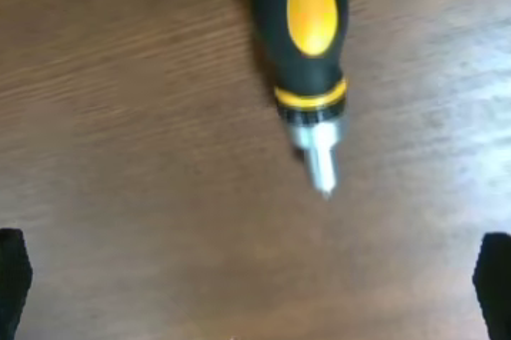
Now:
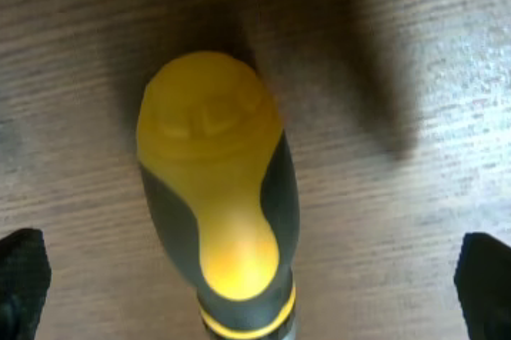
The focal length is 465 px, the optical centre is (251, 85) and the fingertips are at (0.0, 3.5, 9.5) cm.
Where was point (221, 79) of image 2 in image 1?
out of view
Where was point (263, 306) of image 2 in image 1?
[325, 65]
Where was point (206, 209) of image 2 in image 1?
out of view
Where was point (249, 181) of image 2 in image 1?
out of view
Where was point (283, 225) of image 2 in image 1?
out of view
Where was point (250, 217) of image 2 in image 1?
out of view
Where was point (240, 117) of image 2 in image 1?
out of view
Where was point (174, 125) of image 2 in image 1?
out of view
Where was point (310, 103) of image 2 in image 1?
out of view
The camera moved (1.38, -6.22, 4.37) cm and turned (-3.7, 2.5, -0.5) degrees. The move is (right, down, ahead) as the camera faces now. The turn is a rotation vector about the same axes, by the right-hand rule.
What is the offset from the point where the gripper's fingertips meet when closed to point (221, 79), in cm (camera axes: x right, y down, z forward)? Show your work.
Same point in image 1: out of view, so can't triangulate
Depth by eye ≈ 8.2 cm
Right of the camera = (x - centre x) × depth / focal length = (221 - 251) × 8.2 / 465 = -0.5 cm
Down from the camera = (y - centre y) × depth / focal length = (79 - 85) × 8.2 / 465 = -0.1 cm
Offset = (right, down, depth) - fingertips = (-0.5, -0.1, 8.2) - (0.0, 3.5, 9.5) = (-0.5, -3.6, -1.3) cm
Between the fingers? no
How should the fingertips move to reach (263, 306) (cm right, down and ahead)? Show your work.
Same point in image 1: (325, 65)
Lens distortion: small
Without the rotation = (325, 65) rotated by (3.7, -2.5, 0.5) degrees = (305, 36)
Shift in y = 36 - 306 = -270 px
Pixels from centre = 36 - 85 = -49 px
Depth = (focal length × move down - pixels from centre × move ahead) / shift = (465 × (-6.22) - (-49) × 4.37) / (-270) = (-2892.3 - (-214.13)) / (-270) = -2678.17 / (-270) = 9.9 cm
Right of the camera = (x - centre x) × depth / focal length = (263 - 251) × 9.9 / 465 = 0.3 cm
Down from the camera = (y - centre y) × depth / focal length = (306 - 85) × 9.9 / 465 = 4.7 cm
Offset = (right, down, depth) - fingertips = (0.3, 4.7, 9.9) - (0.0, 3.5, 9.5) = (0.3, 1.2, 0.4) cm
Between the fingers? maybe
